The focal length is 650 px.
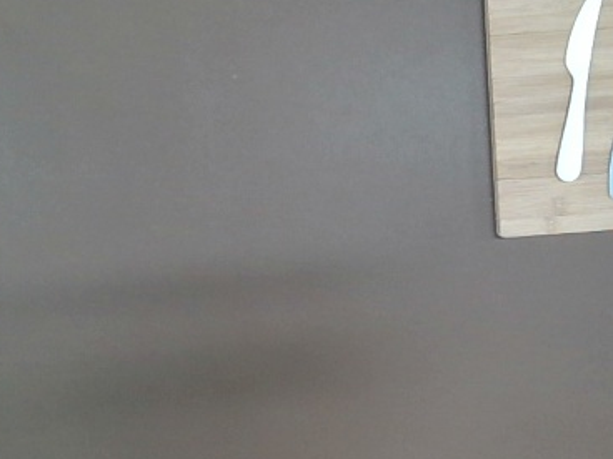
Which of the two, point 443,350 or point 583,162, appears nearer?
point 583,162

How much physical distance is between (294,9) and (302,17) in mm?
11

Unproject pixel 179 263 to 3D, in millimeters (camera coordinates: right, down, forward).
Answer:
(-123, 34, 640)

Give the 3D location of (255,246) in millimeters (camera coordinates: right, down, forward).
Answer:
(-48, 18, 633)

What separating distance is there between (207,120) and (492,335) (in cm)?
34.6

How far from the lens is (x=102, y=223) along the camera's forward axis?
2.109 feet

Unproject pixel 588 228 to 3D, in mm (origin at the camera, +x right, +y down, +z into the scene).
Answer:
(267, -1, 592)

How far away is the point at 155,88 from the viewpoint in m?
0.628

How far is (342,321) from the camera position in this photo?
632 mm

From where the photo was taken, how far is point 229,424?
25.56 inches

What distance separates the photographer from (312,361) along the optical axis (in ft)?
2.091

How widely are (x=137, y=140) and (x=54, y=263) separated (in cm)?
14.8

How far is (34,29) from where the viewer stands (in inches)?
24.90

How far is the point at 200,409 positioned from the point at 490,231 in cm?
33.8

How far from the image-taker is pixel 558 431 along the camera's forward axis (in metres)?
0.623

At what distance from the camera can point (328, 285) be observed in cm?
63.0

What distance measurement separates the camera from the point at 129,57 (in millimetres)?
628

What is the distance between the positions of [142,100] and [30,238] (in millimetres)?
175

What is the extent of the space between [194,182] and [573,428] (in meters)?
0.449

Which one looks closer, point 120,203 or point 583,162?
point 583,162
